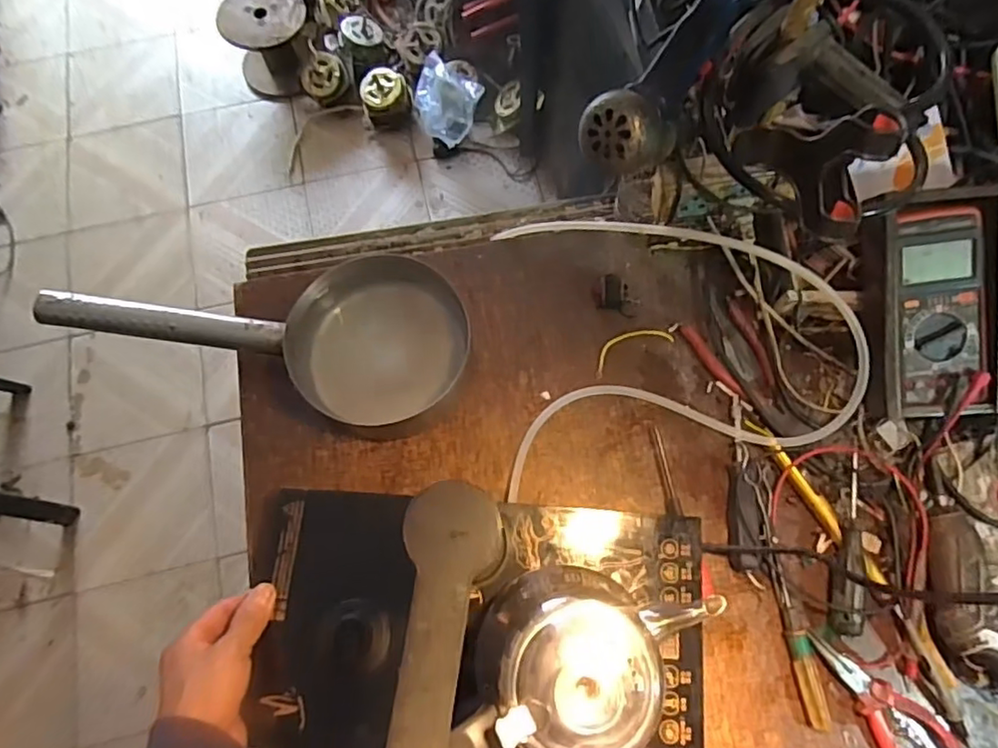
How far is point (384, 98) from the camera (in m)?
1.595
